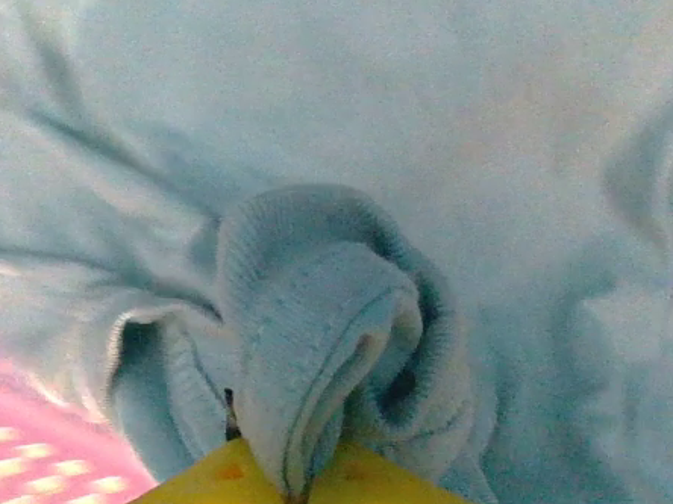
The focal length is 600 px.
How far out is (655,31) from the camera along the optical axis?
0.195m

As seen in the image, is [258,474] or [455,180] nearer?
[258,474]

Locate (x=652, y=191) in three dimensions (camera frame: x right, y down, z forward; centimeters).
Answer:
(10.0, -1.9, 19.6)

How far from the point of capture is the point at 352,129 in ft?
0.670

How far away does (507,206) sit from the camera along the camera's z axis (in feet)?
0.656

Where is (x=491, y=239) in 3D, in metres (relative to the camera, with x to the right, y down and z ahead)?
(0.051, -0.004, 0.200)

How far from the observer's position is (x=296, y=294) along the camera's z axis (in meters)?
0.084

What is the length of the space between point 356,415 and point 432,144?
0.131 m

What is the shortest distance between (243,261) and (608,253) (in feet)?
0.478

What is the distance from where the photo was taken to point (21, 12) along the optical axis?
0.702 ft

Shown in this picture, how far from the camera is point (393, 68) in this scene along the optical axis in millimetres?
203

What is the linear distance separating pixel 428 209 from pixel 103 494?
14.3 cm

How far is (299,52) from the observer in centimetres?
20.6

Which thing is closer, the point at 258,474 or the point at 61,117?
the point at 258,474

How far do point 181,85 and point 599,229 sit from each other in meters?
0.150

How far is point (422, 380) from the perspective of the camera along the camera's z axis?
99 mm

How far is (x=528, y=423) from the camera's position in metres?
0.195

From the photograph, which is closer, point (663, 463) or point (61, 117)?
point (663, 463)

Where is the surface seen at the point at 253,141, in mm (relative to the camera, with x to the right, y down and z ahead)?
(-29, -39, 207)

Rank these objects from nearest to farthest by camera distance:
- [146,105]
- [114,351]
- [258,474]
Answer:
[258,474], [114,351], [146,105]

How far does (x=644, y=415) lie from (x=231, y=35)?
186 mm

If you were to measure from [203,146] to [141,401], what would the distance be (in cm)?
9.0

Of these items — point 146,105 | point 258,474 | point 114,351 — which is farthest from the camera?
point 146,105
